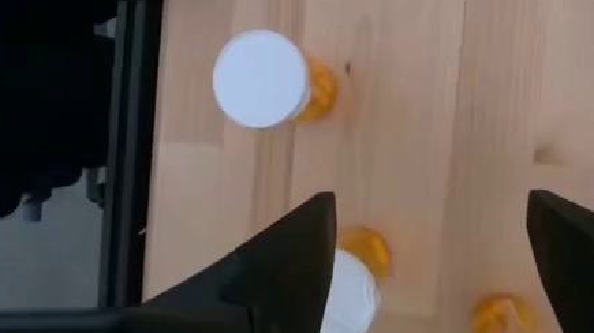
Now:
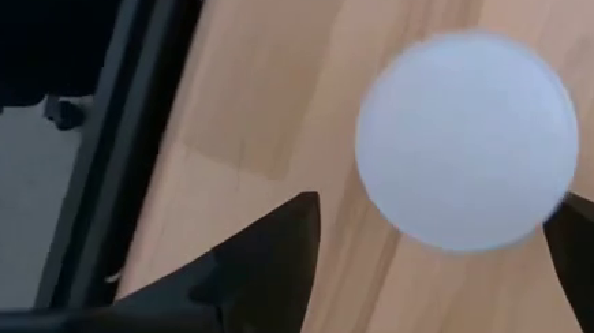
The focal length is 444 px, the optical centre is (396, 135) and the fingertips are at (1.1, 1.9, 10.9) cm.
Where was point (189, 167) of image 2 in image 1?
[170, 153]
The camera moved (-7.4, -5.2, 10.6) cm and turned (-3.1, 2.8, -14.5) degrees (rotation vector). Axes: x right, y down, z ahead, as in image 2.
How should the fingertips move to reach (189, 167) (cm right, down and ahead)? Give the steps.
Match in image 1: (170, 153)
Lens distortion: small
With the camera's turn undone = (170, 153) rotated by (3.1, -2.8, 14.5) degrees = (147, 68)
Parallax in y = 68 - 167 = -99 px
Pixels from centre = 68 - 135 = -67 px
Depth = (focal length · move down - pixels from centre · move ahead) / parallax = (444 · (-5.2) - (-67) · 10.6) / (-99) = (-2308.8 - (-710.2)) / (-99) = -1598.6 / (-99) = 16.1 cm
Right of the camera = (x - centre x) · depth / focal length = (189 - 396) · 16.1 / 444 = -7.5 cm
Down from the camera = (y - centre y) · depth / focal length = (167 - 135) · 16.1 / 444 = 1.2 cm
Offset = (right, down, depth) - fingertips = (-7.5, 1.2, 16.1) - (1.1, 1.9, 10.9) = (-8.6, -0.7, 5.2) cm
If I closed now, would that point be between the fingertips? no
